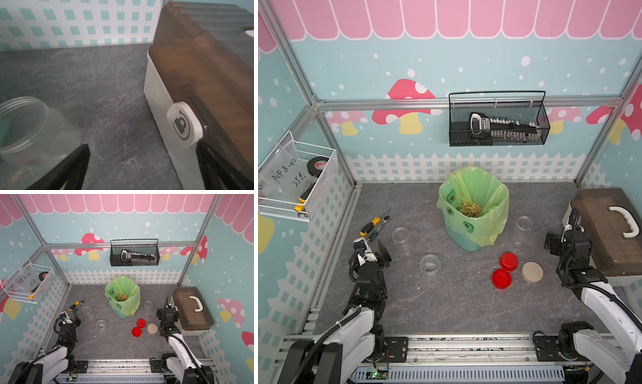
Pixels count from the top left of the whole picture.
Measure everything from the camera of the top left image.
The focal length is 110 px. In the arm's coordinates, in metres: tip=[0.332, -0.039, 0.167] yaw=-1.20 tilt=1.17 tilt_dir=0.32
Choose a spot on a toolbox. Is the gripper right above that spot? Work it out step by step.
Toolbox: at (221, 82)
Spot straight below the gripper: (131, 172)
Gap right in the image: about 0.074 m
Gap up in the image: about 0.052 m
Image right, in the arm's axes = (cos(yaw), sin(yaw)) = (cos(-1.20), sin(-1.20)) = (0.362, -0.932)
Image up, in the arm's axes = (-sin(yaw), cos(yaw)) = (0.932, 0.362)
Move = gap right * image right + gap up * image up = 0.074 * (0.362, -0.932) + 0.052 * (0.932, 0.362) = (0.075, -0.050) m
Goal = tip + move = (0.332, -0.039) + (0.075, -0.050) = (0.407, -0.089) m
Length of the move = sqrt(0.075^2 + (-0.050)^2) = 0.090 m
Lined up (within 0.02 m)? 0.090 >= 0.02, so no
